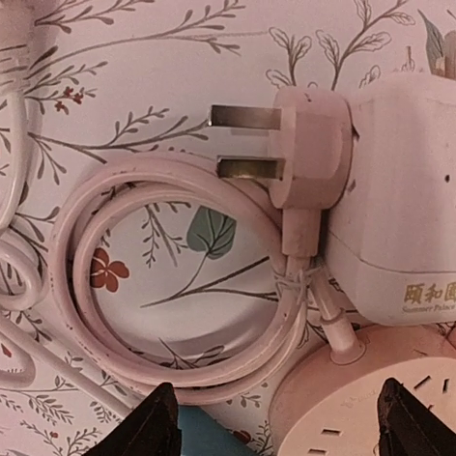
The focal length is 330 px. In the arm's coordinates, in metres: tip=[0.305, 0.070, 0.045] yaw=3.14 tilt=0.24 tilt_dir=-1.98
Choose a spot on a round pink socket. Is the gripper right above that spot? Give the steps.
Round pink socket: at (369, 407)
Where the gripper would land: (270, 353)
Error right in the image ≈ 0.036 m
Error up in the image ≈ -0.019 m
Image right, in the arm's axes = (cos(yaw), sin(yaw)) = (cos(3.14), sin(3.14)) = (-1.000, 0.002)
Image up, in the arm's axes = (-sin(yaw), cos(yaw)) = (-0.002, -1.000)
Move = error right * image right + error up * image up = 0.036 * (-1.000, 0.002) + (-0.019) * (-0.002, -1.000) = (-0.036, 0.019) m
Target = tip + move = (0.305, 0.070) + (-0.036, 0.019) = (0.269, 0.089) m
Length of the move = sqrt((-0.036)^2 + 0.019^2) = 0.041 m
Lined up (within 0.02 m)? 0.041 >= 0.02, so no
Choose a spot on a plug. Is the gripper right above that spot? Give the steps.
Plug: at (310, 145)
Where the gripper would land: (270, 353)
Error right in the image ≈ 0.010 m
Error up in the image ≈ 0.074 m
Image right, in the arm's axes = (cos(yaw), sin(yaw)) = (cos(3.14), sin(3.14)) = (-1.000, 0.002)
Image up, in the arm's axes = (-sin(yaw), cos(yaw)) = (-0.002, -1.000)
Move = error right * image right + error up * image up = 0.010 * (-1.000, 0.002) + 0.074 * (-0.002, -1.000) = (-0.010, -0.074) m
Target = tip + move = (0.305, 0.070) + (-0.010, -0.074) = (0.295, -0.004) m
Length of the move = sqrt((-0.010)^2 + (-0.074)^2) = 0.075 m
Lined up (within 0.02 m)? 0.075 >= 0.02, so no
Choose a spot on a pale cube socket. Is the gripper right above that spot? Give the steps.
Pale cube socket: at (437, 203)
Where the gripper would land: (270, 353)
Error right in the image ≈ 0.032 m
Error up in the image ≈ 0.062 m
Image right, in the arm's axes = (cos(yaw), sin(yaw)) = (cos(3.14), sin(3.14)) = (-1.000, 0.002)
Image up, in the arm's axes = (-sin(yaw), cos(yaw)) = (-0.002, -1.000)
Move = error right * image right + error up * image up = 0.032 * (-1.000, 0.002) + 0.062 * (-0.002, -1.000) = (-0.032, -0.062) m
Target = tip + move = (0.305, 0.070) + (-0.032, -0.062) = (0.273, 0.008) m
Length of the move = sqrt((-0.032)^2 + (-0.062)^2) = 0.070 m
Lined up (within 0.02 m)? 0.070 >= 0.02, so no
